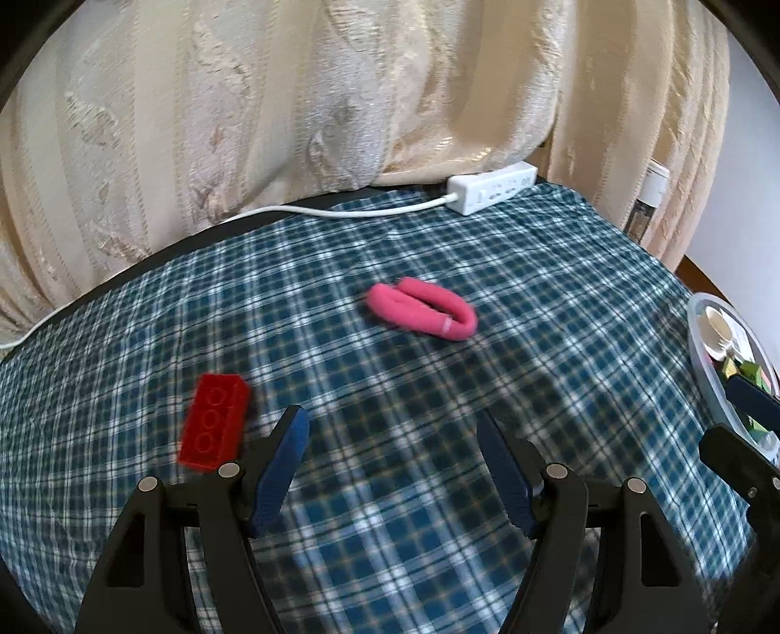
Input: Which way, left or right in the image, would the red toy brick at (215, 417) be shoved if the pink curved toy were pushed straight into it?
Output: left
Input: Filling the blank in 'the red toy brick at (215, 417) is to the ___ of the pink curved toy', which word makes it true, right or left?
Output: left
Input: If a second camera were placed far out along the first camera's view direction, facing back at it, which object would it see as more distant, the white power strip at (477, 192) or the red toy brick at (215, 417)?
Output: the red toy brick
Input: Sorting objects by depth in ascending order, with depth measured from the camera, which comes first, the red toy brick at (215, 417) or the white power strip?
Output: the red toy brick
Input: If the robot collected items in top-down order as shown in the photo, which of the pink curved toy or the white power strip would be collected earlier?
Output: the white power strip
